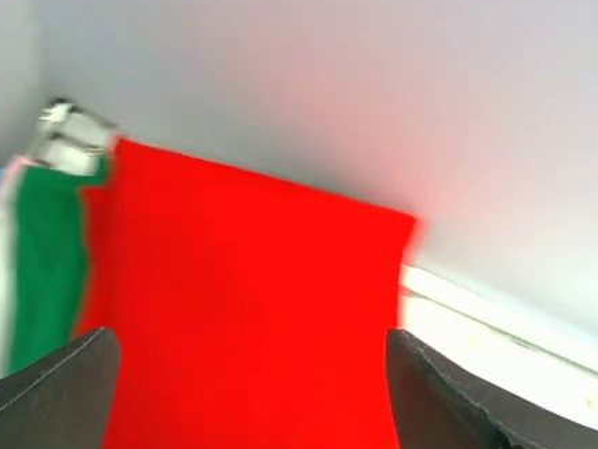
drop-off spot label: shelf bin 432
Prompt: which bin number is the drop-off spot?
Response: bin 432

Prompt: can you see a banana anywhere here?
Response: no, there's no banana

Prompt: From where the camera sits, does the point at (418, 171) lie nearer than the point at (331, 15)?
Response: no

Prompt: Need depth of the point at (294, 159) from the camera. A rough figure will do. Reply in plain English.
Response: The distance between the lens and the point at (294, 159) is 16 inches.

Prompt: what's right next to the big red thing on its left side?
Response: a green thing that looks like fabric is next to it on the left.

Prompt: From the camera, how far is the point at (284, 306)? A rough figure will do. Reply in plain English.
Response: From the viewpoint of this photo, the point at (284, 306) is 15 inches away.

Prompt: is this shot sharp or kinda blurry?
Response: it's pretty blurry, with soft edges and little fine detail.

